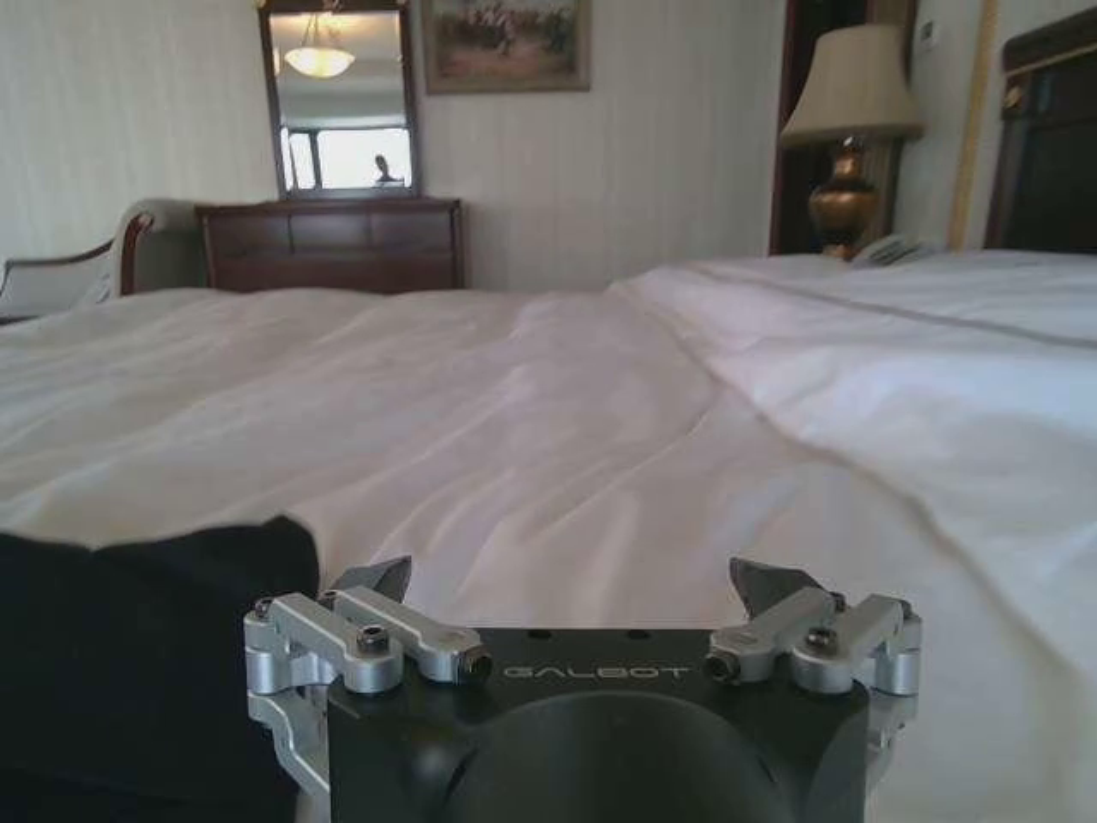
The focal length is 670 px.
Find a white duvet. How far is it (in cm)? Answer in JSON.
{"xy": [569, 455], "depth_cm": 47.0}
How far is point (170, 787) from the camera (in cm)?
20.8
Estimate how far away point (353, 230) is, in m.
2.948
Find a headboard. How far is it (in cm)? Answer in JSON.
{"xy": [1046, 187], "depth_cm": 159.1}
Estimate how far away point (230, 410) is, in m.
0.587
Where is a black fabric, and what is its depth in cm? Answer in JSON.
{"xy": [127, 727], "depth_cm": 22.4}
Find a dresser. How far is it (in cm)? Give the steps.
Location: (383, 247)
Endpoints: (204, 246), (461, 246)
Apparent size = 461 − 204 = 257 px
Real size ≈ 114.1 cm
Depth = focal length × real size ÷ apparent size = 670 × 114.1 ÷ 257 = 297.5 cm
